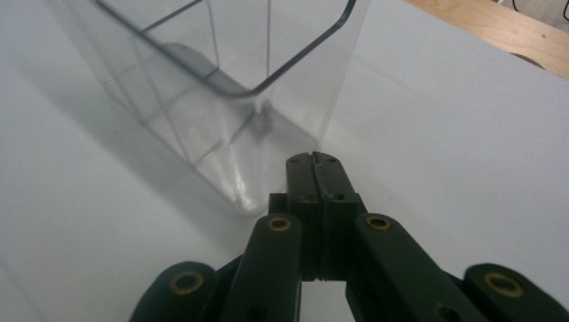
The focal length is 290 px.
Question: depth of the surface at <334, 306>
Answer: 4.9 inches.

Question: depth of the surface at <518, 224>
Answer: 5.8 inches.

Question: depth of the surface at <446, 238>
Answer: 5.6 inches.

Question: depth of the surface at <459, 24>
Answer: 10.1 inches.

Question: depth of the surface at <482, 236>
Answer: 5.6 inches.

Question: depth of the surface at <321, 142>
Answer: 6.5 inches.

